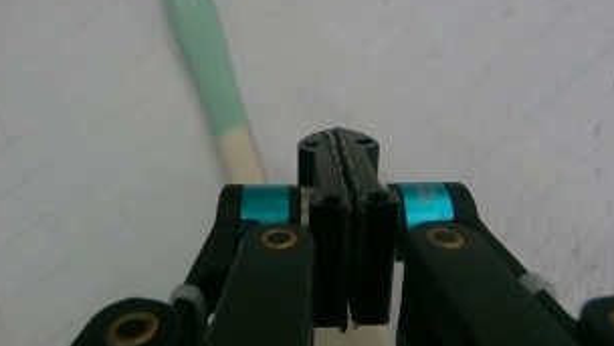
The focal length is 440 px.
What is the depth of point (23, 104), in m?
0.174
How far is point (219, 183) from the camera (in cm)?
14.2
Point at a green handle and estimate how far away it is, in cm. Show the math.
Pixel: (205, 39)
Endpoints: (180, 49), (220, 35)
Apparent span = sqrt((220 - 180)**2 + (49 - 35)**2) = 42 px
True span ~ 1.7 cm
Distance = focal length * true span / apparent span = 440 * 1.7 / 42 = 17.8 cm
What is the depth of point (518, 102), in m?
0.139
